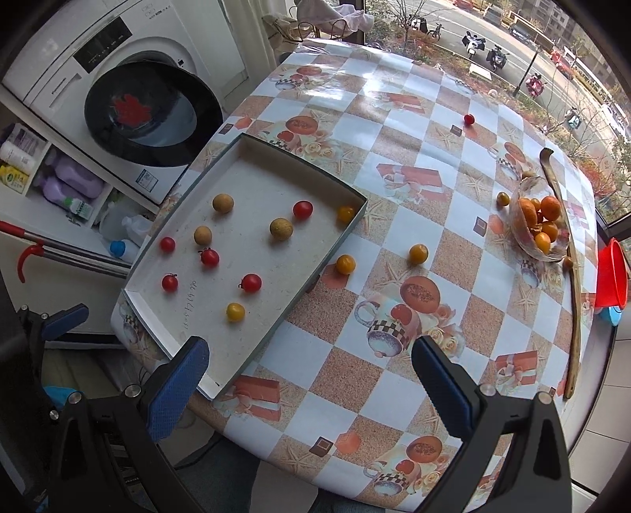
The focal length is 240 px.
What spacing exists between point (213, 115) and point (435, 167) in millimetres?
576

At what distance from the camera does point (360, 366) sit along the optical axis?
254mm

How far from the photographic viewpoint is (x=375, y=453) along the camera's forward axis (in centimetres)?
22.4

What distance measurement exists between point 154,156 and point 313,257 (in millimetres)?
816

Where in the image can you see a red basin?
(613, 272)

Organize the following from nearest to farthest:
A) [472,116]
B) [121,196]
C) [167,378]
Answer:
1. [167,378]
2. [472,116]
3. [121,196]

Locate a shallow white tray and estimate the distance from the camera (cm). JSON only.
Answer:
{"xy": [204, 315], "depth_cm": 27.9}

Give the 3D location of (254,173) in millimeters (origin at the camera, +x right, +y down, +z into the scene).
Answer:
(-78, -136, 317)

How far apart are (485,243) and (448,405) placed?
279 mm

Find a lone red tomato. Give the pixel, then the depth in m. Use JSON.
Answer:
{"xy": [468, 118], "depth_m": 0.292}

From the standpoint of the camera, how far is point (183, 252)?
0.994ft

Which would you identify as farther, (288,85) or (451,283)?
(288,85)

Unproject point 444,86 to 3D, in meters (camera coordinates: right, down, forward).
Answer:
(0.263, -0.357, 0.316)

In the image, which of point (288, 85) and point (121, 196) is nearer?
point (288, 85)

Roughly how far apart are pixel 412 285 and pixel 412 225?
0.247 feet

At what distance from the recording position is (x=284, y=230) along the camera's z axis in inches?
10.62

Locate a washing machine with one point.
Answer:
(130, 103)

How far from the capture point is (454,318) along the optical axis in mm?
250

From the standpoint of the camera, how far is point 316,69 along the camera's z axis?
362 mm

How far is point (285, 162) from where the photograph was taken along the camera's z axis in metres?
0.302

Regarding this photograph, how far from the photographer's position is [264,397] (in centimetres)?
25.6
